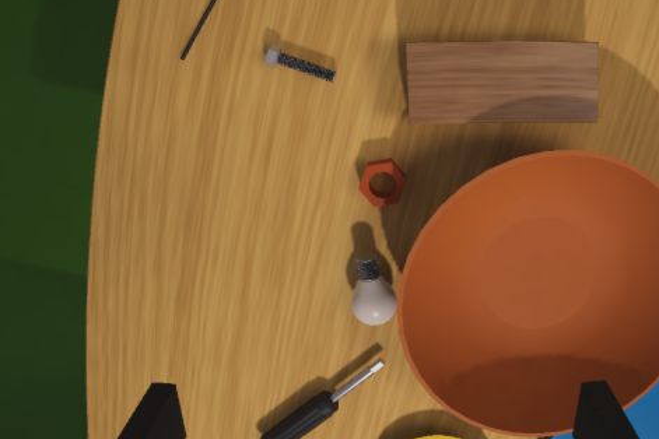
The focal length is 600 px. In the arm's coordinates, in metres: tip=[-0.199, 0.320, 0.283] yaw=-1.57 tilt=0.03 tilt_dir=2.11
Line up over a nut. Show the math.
Nut: pixel (378, 196)
Going straight down, the gripper lands at: (392, 187)
Error right in the image ≈ -0.008 m
Error up in the image ≈ -0.003 m
Image right, in the arm's axes = (cos(yaw), sin(yaw)) = (cos(-1.57), sin(-1.57)) = (0.001, -1.000)
Image up, in the arm's axes = (-sin(yaw), cos(yaw)) = (1.000, 0.001)
Move = error right × image right + error up × image up = -0.008 × (0.001, -1.000) + (-0.003) × (1.000, 0.001) = (-0.003, 0.008) m
New position = tip + move = (-0.199, 0.320) + (-0.003, 0.008) = (-0.202, 0.328) m
Distance to move = √((-0.003)² + 0.008²) = 0.009 m
Already lined up (within 0.02 m)? 0.009 < 0.02, so yes
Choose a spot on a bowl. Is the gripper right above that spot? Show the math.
Bowl: pixel (549, 291)
Going straight down, the gripper lands at: (392, 187)
Error right in the image ≈ 0.105 m
Error up in the image ≈ -0.070 m
Image right, in the arm's axes = (cos(yaw), sin(yaw)) = (cos(-1.57), sin(-1.57)) = (0.001, -1.000)
Image up, in the arm's axes = (-sin(yaw), cos(yaw)) = (1.000, 0.001)
Move = error right × image right + error up × image up = 0.105 × (0.001, -1.000) + (-0.070) × (1.000, 0.001) = (-0.070, -0.105) m
New position = tip + move = (-0.199, 0.320) + (-0.070, -0.105) = (-0.269, 0.215) m
Distance to move = √((-0.070)² + (-0.105)²) = 0.126 m
Lined up (within 0.02 m)? 0.126 ≥ 0.02, so no
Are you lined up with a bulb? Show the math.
Bulb: pixel (372, 292)
Going straight down, the gripper lands at: (392, 187)
Error right in the image ≈ -0.012 m
Error up in the image ≈ -0.061 m
Image right, in the arm's axes = (cos(yaw), sin(yaw)) = (cos(-1.57), sin(-1.57)) = (0.001, -1.000)
Image up, in the arm's axes = (-sin(yaw), cos(yaw)) = (1.000, 0.001)
Move = error right × image right + error up × image up = -0.012 × (0.001, -1.000) + (-0.061) × (1.000, 0.001) = (-0.061, 0.012) m
New position = tip + move = (-0.199, 0.320) + (-0.061, 0.012) = (-0.260, 0.332) m
Distance to move = √((-0.061)² + 0.012²) = 0.062 m
Lined up (within 0.02 m)? 0.062 ≥ 0.02, so no
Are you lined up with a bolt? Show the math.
Bolt: pixel (297, 63)
Going straight down, the gripper lands at: (392, 187)
Error right in the image ≈ -0.056 m
Error up in the image ≈ 0.078 m
Image right, in the arm's axes = (cos(yaw), sin(yaw)) = (cos(-1.57), sin(-1.57)) = (0.001, -1.000)
Image up, in the arm's axes = (-sin(yaw), cos(yaw)) = (1.000, 0.001)
Move = error right × image right + error up × image up = -0.056 × (0.001, -1.000) + 0.078 × (1.000, 0.001) = (0.078, 0.056) m
New position = tip + move = (-0.199, 0.320) + (0.078, 0.056) = (-0.121, 0.376) m
Distance to move = √(0.078² + 0.056²) = 0.096 m
Lined up (within 0.02 m)? 0.096 ≥ 0.02, so no
